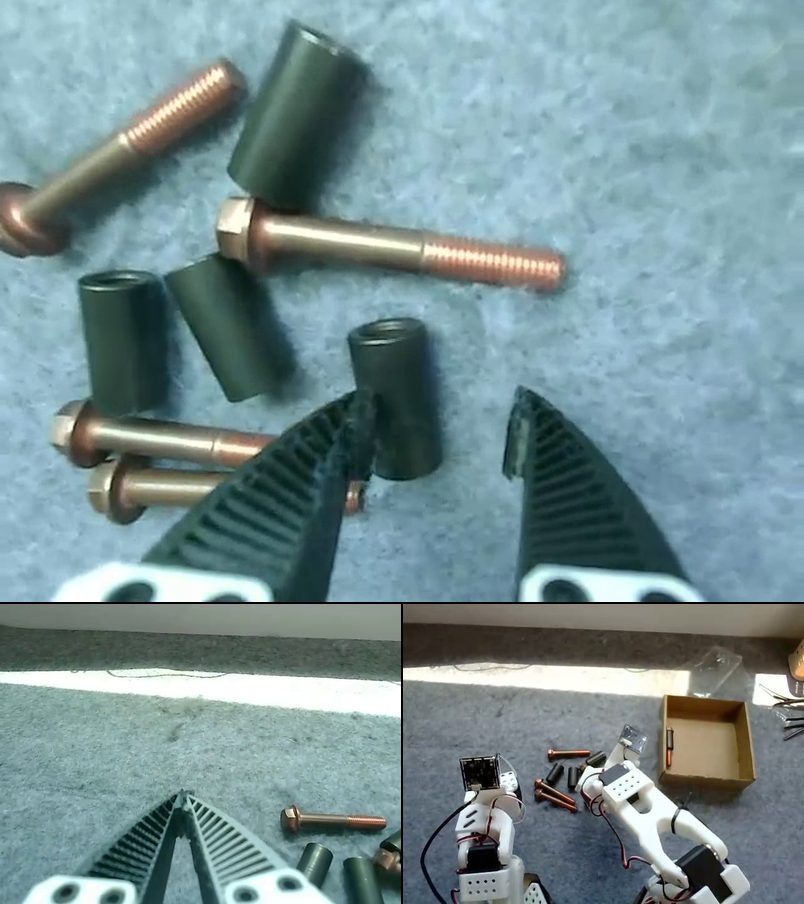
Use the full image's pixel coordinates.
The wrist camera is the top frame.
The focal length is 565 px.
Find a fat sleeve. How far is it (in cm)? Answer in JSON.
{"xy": [297, 114], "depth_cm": 11.3}
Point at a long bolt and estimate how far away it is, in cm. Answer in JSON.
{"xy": [391, 246], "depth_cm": 12.1}
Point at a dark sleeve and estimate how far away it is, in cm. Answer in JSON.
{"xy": [396, 399], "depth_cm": 12.5}
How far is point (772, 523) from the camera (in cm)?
12.5
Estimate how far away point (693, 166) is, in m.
0.110
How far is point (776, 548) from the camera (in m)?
0.127
